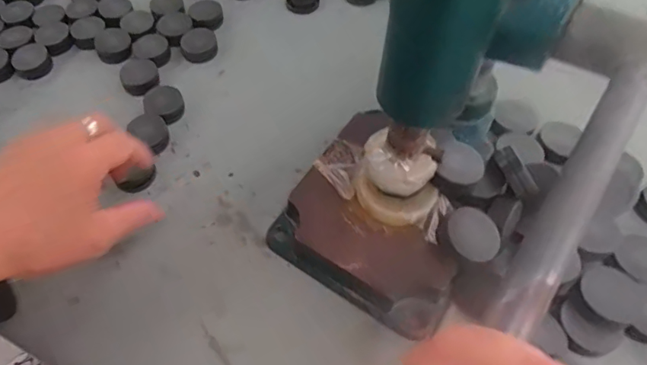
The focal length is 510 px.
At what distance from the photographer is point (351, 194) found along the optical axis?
0.344 metres

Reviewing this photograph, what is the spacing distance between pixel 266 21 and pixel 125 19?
0.139m

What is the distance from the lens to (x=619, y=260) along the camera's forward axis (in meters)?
0.344

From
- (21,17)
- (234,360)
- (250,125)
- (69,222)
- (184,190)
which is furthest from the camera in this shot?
(21,17)

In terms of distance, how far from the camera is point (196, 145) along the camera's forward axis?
0.400 m

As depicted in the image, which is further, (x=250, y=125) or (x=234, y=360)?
(x=250, y=125)

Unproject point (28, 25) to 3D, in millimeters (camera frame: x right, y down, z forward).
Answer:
(-293, -156, 455)

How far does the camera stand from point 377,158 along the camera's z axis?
0.305 m

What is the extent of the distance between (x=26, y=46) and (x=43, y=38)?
0.059ft

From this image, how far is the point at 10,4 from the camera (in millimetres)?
469

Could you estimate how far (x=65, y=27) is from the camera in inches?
17.83

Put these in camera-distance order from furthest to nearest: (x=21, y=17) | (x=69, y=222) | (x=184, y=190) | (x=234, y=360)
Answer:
(x=21, y=17) → (x=184, y=190) → (x=234, y=360) → (x=69, y=222)

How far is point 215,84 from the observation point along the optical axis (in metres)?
0.439

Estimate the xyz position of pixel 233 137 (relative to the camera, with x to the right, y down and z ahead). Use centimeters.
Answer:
(-7.5, -3.7, 40.8)

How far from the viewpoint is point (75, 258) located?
276mm

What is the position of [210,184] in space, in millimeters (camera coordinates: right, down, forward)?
(-88, 2, 380)

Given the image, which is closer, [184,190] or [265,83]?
[184,190]

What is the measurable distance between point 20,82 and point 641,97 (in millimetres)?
459

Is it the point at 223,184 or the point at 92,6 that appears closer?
the point at 223,184

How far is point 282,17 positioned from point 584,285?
0.342m

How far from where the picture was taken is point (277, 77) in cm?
44.9

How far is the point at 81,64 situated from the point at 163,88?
4.03 inches

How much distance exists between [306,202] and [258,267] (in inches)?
2.22
